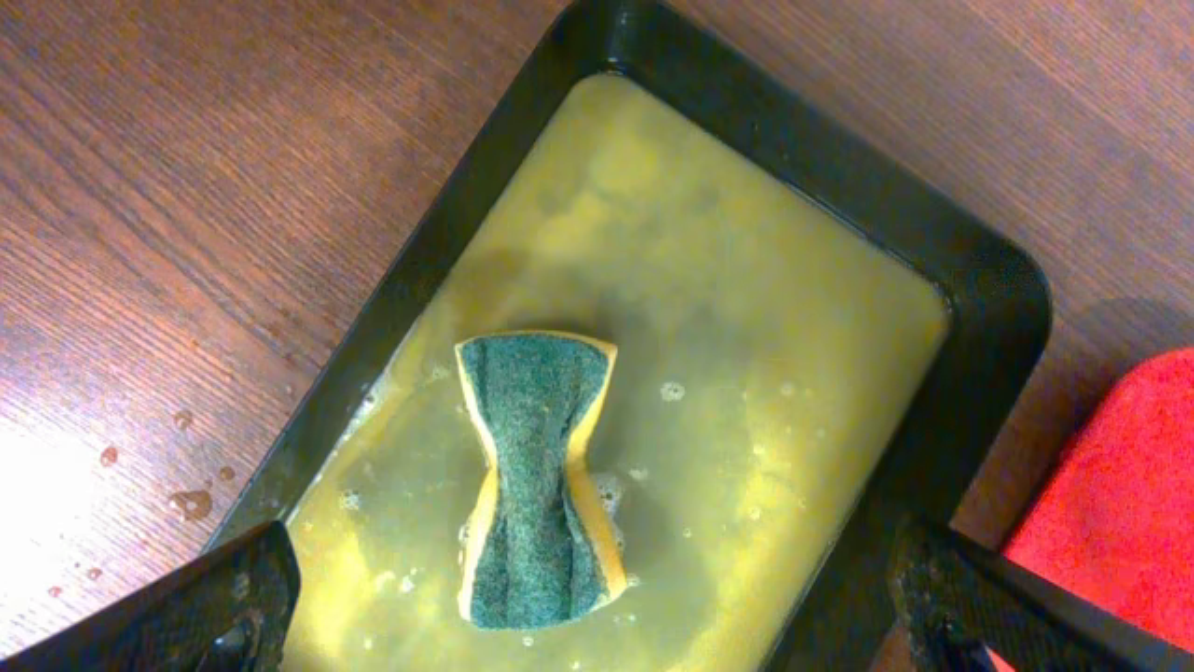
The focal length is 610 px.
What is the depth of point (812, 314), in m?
0.230
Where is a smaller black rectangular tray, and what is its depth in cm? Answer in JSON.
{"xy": [971, 280], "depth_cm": 22.2}
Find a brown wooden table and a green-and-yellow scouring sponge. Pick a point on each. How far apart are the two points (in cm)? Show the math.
Brown wooden table: pixel (187, 187), depth ≈ 20.8 cm
Green-and-yellow scouring sponge: pixel (538, 475), depth ≈ 18.5 cm
Offset in the image plane ≈ 15.6 cm
Depth offset = 20.8 - 18.5 = 2.3 cm
Total distance = √(offset in the image plane² + depth offset²) = √(15.6² + 2.3²) = 15.8 cm
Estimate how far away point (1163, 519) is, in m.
0.243
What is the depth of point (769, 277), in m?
0.229
